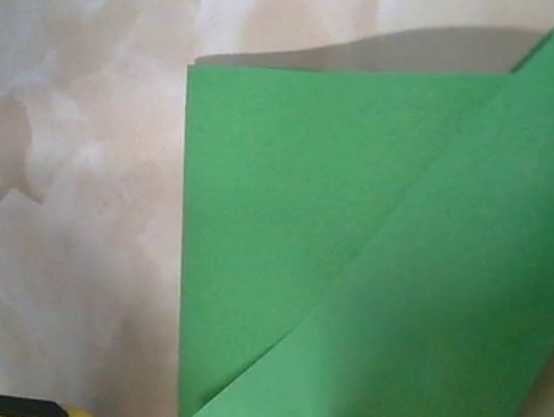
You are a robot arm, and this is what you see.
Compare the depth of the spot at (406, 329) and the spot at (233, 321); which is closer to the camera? the spot at (406, 329)
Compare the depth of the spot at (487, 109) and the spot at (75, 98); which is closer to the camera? the spot at (487, 109)
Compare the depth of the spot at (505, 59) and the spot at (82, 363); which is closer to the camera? the spot at (505, 59)
